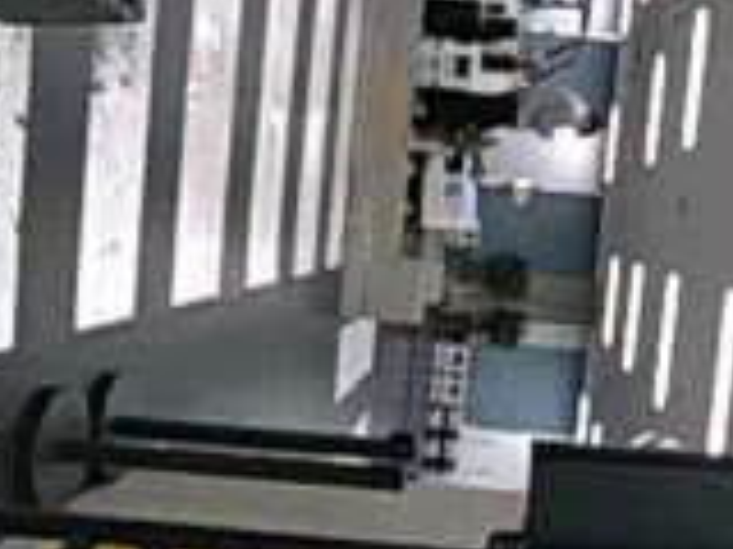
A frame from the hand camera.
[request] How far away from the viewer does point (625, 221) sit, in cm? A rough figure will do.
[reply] It's 1063 centimetres away.
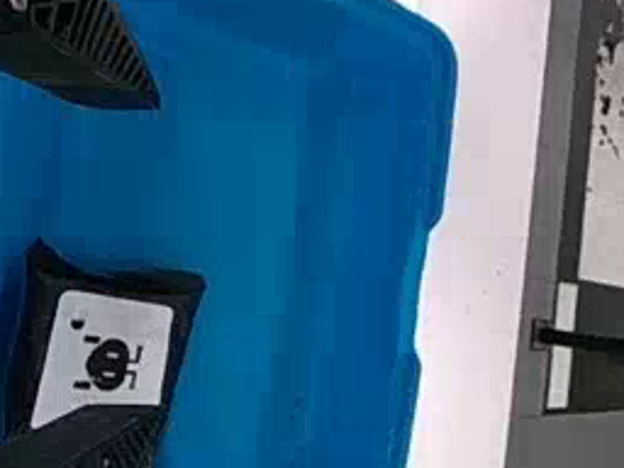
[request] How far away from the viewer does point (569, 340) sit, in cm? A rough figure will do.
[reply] It's 149 centimetres away.
